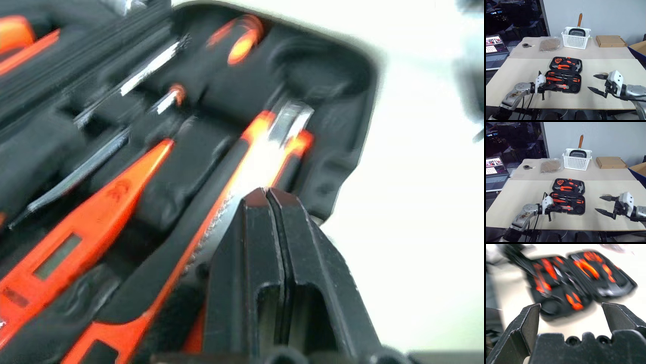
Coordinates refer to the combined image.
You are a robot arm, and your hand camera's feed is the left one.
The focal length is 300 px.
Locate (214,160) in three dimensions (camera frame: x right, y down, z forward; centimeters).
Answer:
(-1.2, -0.9, 12.9)

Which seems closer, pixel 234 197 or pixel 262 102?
pixel 234 197

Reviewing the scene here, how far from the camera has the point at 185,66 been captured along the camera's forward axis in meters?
0.167

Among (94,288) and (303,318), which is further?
(94,288)

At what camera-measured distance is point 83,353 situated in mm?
74

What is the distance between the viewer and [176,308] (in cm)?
8.3

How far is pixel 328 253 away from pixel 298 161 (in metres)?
0.074

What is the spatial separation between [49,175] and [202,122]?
0.070 m

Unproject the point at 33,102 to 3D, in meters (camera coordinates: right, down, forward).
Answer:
(-0.093, -0.035, 0.131)

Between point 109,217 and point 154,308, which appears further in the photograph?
point 109,217

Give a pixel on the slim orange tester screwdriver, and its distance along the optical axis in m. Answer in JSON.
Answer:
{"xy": [84, 243], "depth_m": 0.099}

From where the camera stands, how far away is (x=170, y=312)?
82mm

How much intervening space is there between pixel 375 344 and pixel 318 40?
0.175m

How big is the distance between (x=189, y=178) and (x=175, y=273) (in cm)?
4.4

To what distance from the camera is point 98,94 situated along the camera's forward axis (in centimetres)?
14.7

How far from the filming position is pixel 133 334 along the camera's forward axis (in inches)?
3.02

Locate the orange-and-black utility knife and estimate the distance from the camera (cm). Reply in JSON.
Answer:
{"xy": [242, 163], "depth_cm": 12.3}

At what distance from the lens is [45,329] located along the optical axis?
8.2cm

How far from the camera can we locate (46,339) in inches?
3.15
